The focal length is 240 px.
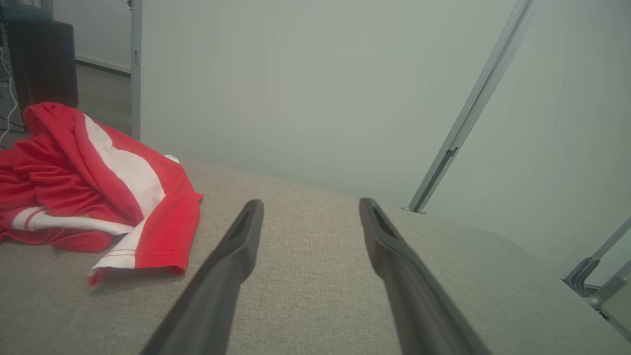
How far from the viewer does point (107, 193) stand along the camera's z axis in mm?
245

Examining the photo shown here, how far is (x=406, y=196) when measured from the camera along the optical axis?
0.89 meters

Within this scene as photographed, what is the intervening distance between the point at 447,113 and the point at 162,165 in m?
0.79

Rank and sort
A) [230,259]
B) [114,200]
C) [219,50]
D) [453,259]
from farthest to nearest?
[219,50], [453,259], [114,200], [230,259]

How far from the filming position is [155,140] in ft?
2.47

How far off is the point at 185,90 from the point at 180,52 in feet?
0.33

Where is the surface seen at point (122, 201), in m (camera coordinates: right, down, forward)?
(-0.203, 0.014, 0.249)

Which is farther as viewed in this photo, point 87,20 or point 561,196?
point 87,20

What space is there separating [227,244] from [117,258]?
0.19 meters

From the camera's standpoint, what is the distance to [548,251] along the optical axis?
40.95 inches

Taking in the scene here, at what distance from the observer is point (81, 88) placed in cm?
179.8

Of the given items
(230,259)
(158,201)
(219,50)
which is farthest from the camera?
(219,50)

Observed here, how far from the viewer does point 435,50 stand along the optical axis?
26.36 inches

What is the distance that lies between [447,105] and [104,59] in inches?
122.75

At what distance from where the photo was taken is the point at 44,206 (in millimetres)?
225

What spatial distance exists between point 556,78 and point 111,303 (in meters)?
1.15

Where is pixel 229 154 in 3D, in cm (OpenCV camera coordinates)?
(-27.7, -10.9, 78.4)

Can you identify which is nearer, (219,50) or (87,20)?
(219,50)

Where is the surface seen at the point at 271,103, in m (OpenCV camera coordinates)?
(-0.129, -0.251, 0.717)

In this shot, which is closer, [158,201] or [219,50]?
[158,201]

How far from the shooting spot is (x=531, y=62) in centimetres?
69.1

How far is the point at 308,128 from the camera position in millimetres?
757

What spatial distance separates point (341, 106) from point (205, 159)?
46.4cm
